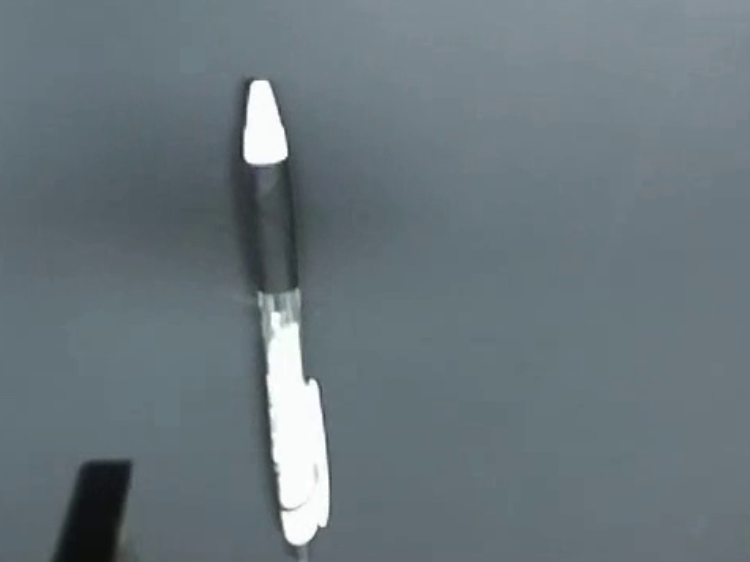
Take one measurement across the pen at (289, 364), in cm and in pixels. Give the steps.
True size ≈ 13.3 cm
Opposite edges: (260, 79), (308, 542)
Size in the image = √((308 - 260)² + (542 - 79)²) = 465 px
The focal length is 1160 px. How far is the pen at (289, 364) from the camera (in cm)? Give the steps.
Distance from the camera = focal length × true size / size in the image = 1160 × 13.3 / 465 = 33.2 cm
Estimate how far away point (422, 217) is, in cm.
30.9
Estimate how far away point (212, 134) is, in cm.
29.5
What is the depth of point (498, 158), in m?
0.305
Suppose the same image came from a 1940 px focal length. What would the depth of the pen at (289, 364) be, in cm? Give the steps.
Distance from the camera = focal length × true size / size in the image = 1940 × 13.3 / 465 = 55.5 cm
